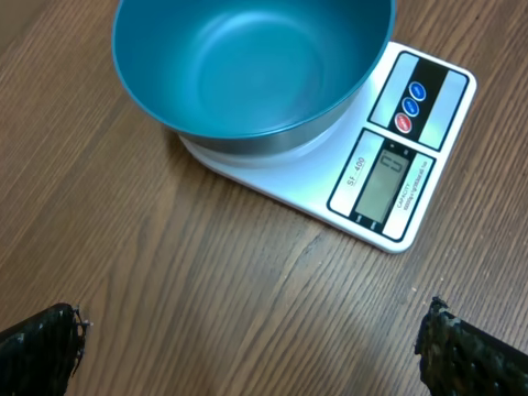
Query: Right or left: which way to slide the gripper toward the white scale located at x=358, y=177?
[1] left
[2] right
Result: [2] right
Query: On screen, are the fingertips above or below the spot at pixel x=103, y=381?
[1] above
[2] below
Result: [1] above
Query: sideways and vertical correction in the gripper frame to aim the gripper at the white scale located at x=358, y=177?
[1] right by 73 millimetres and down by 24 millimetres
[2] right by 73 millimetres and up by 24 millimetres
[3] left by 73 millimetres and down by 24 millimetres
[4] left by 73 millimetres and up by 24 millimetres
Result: [1] right by 73 millimetres and down by 24 millimetres
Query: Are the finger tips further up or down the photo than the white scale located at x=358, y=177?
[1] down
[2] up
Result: [1] down
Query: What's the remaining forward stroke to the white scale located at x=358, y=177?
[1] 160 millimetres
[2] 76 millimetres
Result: [1] 160 millimetres
